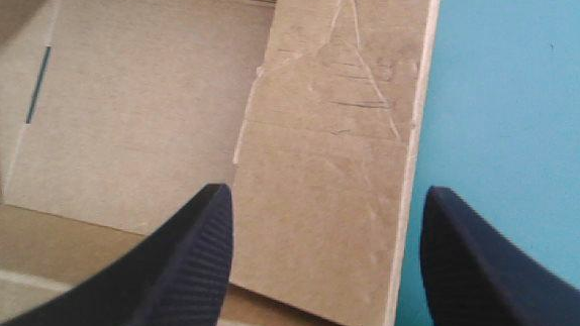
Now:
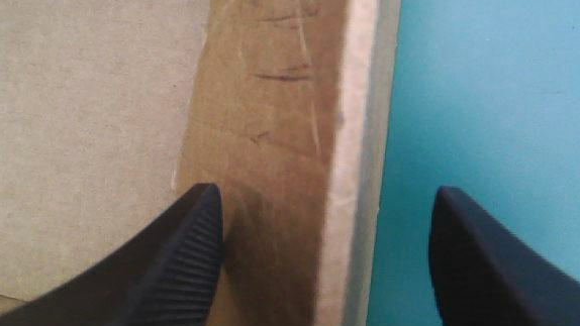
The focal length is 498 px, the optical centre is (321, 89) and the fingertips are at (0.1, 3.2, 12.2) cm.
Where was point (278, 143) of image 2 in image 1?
[360, 135]
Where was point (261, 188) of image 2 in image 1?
[348, 155]
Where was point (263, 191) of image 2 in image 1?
[350, 156]
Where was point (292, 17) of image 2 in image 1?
[365, 78]
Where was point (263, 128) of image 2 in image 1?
[344, 128]
